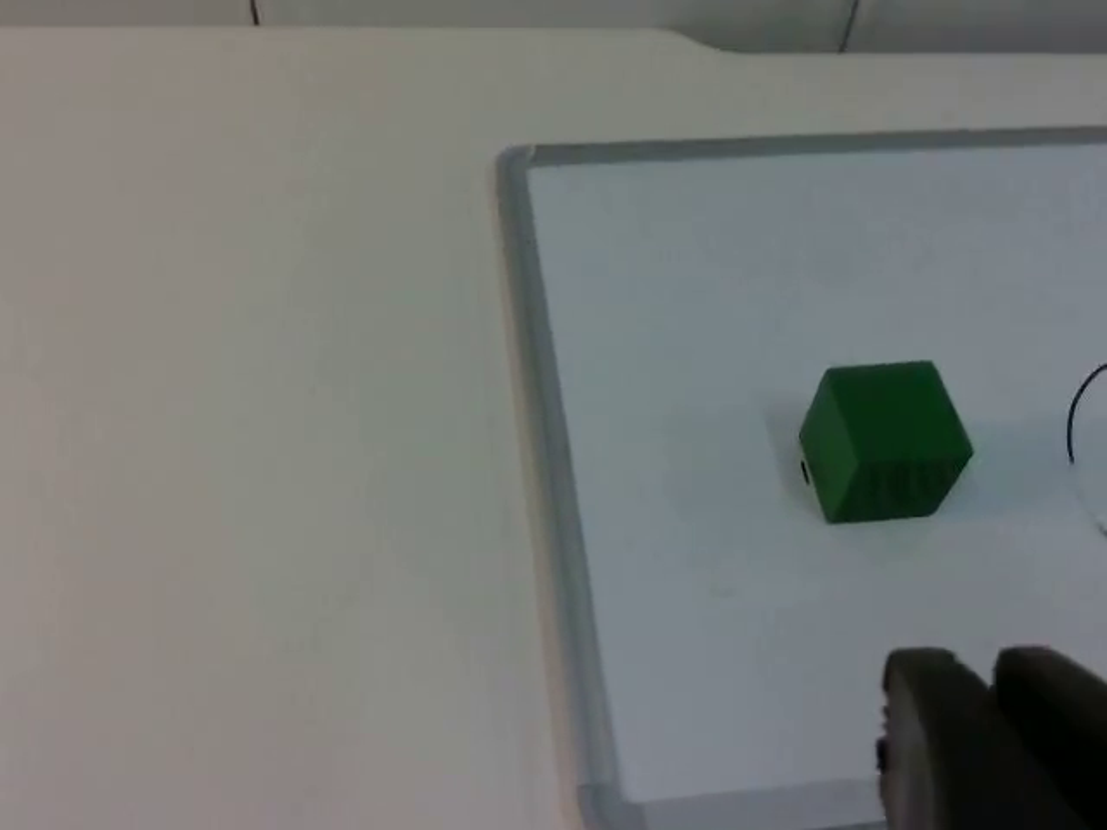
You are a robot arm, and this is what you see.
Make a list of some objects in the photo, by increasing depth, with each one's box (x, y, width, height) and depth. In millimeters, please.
green cube: [799, 361, 175, 163]; 430 mm
whiteboard: [507, 133, 600, 697]; 545 mm

